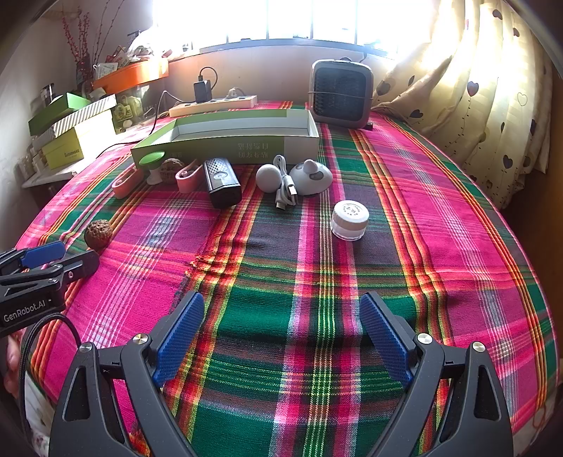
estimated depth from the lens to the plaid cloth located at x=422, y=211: 182 mm
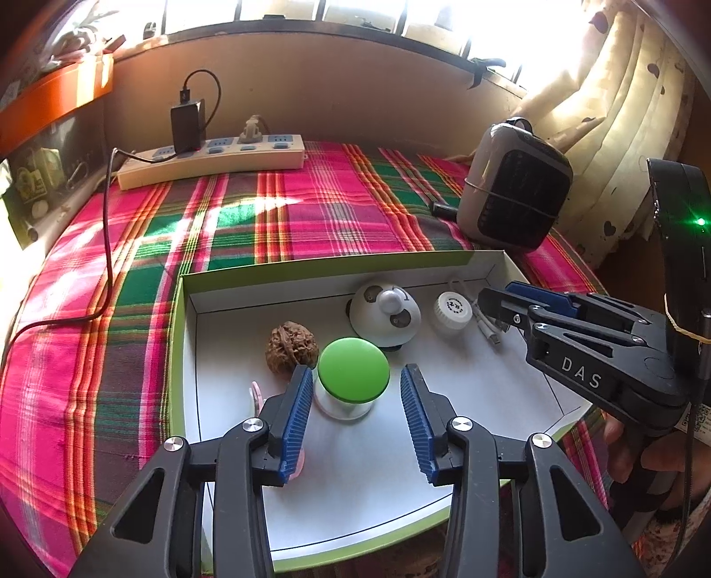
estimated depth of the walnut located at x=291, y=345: 130 mm
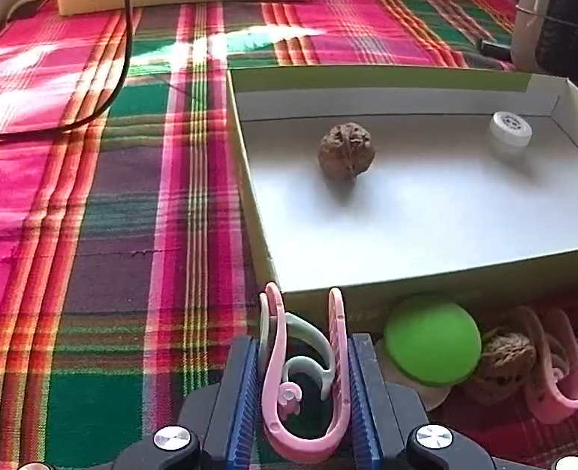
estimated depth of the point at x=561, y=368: 154 mm
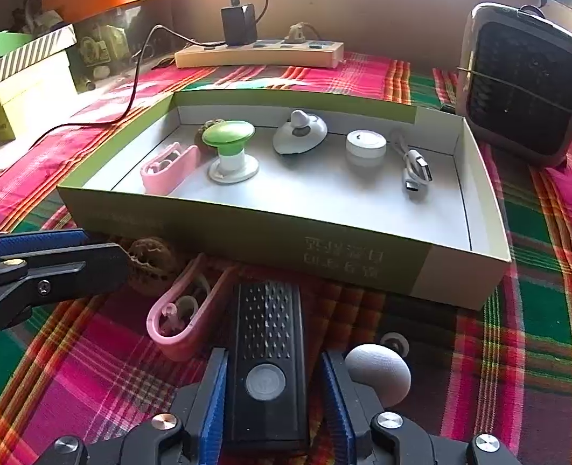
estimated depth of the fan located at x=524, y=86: 201 mm
